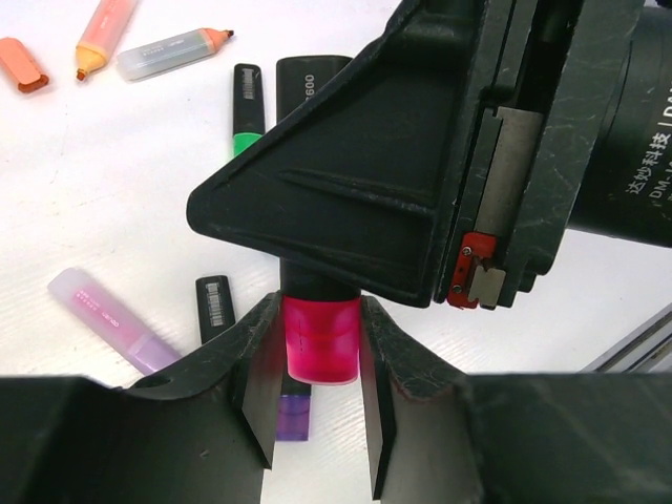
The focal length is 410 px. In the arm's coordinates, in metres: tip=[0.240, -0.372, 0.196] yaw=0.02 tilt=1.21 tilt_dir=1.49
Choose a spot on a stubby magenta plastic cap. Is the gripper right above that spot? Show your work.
Stubby magenta plastic cap: at (320, 328)
Where the gripper would land: (322, 302)
Error right in the image ≈ -0.003 m
Error up in the image ≈ -0.011 m
Image right, in the arm's axes = (cos(yaw), sin(yaw)) = (cos(0.02), sin(0.02)) = (1.000, 0.020)
Image up, in the arm's axes = (-sin(yaw), cos(yaw)) = (-0.020, 1.000)
Move = error right * image right + error up * image up = -0.003 * (1.000, 0.020) + (-0.011) * (-0.020, 1.000) = (-0.003, -0.011) m
New position = tip + move = (0.240, -0.372) + (-0.003, -0.011) = (0.237, -0.383) m
Length of the move = sqrt((-0.003)^2 + (-0.011)^2) = 0.011 m
Lined up (within 0.02 m)? 0.011 < 0.02, so yes
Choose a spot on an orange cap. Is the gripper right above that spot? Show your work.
Orange cap: at (17, 62)
Where the gripper would land: (322, 302)
Error right in the image ≈ -0.202 m
Error up in the image ≈ 0.206 m
Image right, in the arm's axes = (cos(yaw), sin(yaw)) = (cos(0.02), sin(0.02)) = (1.000, 0.020)
Image up, in the arm's axes = (-sin(yaw), cos(yaw)) = (-0.020, 1.000)
Move = error right * image right + error up * image up = -0.202 * (1.000, 0.020) + 0.206 * (-0.020, 1.000) = (-0.206, 0.202) m
New position = tip + move = (0.240, -0.372) + (-0.206, 0.202) = (0.034, -0.170) m
Length of the move = sqrt((-0.206)^2 + 0.202^2) = 0.289 m
Lined up (within 0.02 m)? 0.289 >= 0.02, so no
